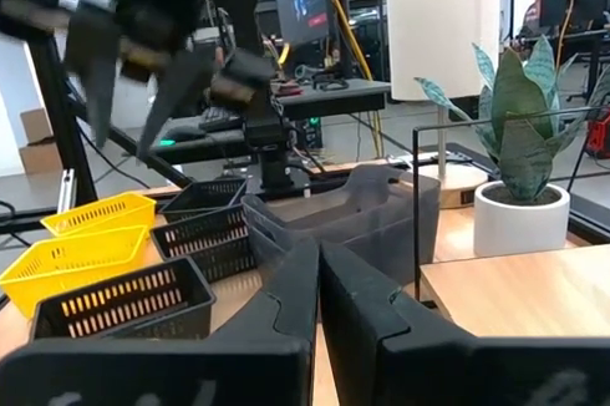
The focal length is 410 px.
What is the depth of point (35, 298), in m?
0.457
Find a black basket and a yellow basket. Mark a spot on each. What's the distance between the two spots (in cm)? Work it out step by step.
Black basket: at (148, 304), depth: about 44.1 cm
Yellow basket: at (126, 211), depth: about 67.4 cm
Gap across the image: about 14.3 cm
Depth gap = 67.4 - 44.1 = 23.3 cm
Distance = sqrt(gap across the image^2 + depth gap^2) = sqrt(14.3^2 + 23.3^2) = 27.3 cm
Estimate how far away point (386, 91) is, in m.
1.090
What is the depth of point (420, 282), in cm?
39.6
